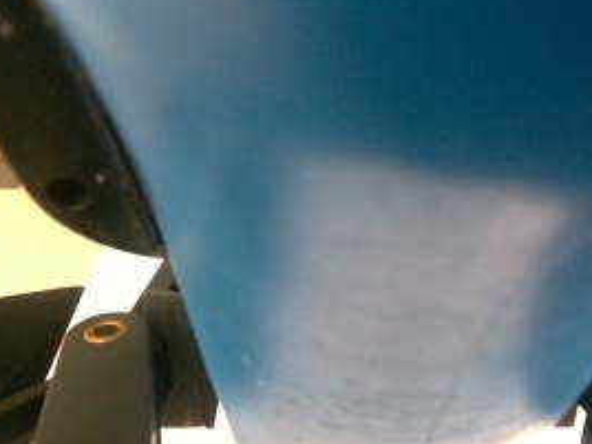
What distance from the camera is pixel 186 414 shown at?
8.4cm

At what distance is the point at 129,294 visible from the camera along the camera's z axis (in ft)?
1.074

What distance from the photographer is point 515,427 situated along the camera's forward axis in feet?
0.242

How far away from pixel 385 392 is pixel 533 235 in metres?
0.031

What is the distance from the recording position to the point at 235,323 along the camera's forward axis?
0.204ft

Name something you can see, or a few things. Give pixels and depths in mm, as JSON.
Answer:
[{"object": "blue wall", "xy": [409, 228], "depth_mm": 47}]

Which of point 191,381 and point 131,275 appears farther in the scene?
point 131,275

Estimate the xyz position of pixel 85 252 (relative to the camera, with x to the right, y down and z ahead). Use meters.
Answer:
(-0.519, 0.076, 1.188)

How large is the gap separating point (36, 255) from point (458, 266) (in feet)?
4.305

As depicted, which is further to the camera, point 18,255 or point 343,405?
point 18,255

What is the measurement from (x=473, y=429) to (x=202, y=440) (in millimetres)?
228

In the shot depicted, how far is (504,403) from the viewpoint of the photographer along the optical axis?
6.8 cm

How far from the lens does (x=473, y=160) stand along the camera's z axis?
0.140 feet

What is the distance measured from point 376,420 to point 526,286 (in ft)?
0.105

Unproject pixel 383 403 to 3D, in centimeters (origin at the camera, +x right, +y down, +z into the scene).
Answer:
(1.2, 2.5, 6.7)

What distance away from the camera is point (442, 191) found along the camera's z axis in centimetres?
4.5

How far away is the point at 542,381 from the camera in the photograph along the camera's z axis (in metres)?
0.065

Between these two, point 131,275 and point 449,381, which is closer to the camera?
point 449,381
